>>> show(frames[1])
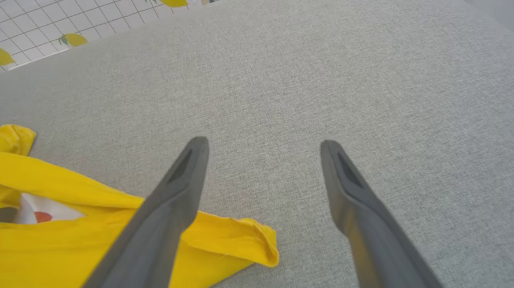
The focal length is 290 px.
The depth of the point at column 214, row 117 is twenty-six centimetres.
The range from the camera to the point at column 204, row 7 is forty centimetres.
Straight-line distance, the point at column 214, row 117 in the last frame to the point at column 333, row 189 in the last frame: eighteen centimetres.
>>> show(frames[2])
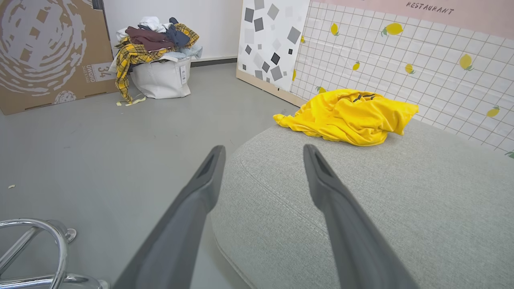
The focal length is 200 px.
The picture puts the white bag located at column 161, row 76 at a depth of one hundred eight centimetres.
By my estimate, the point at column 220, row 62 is one hundred ninety-two centimetres from the camera.
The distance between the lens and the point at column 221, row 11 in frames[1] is thirty-eight centimetres.
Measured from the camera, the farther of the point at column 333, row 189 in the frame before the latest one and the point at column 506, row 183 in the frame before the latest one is the point at column 506, row 183 in the frame before the latest one.
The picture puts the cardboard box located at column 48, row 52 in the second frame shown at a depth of eighty-eight centimetres.
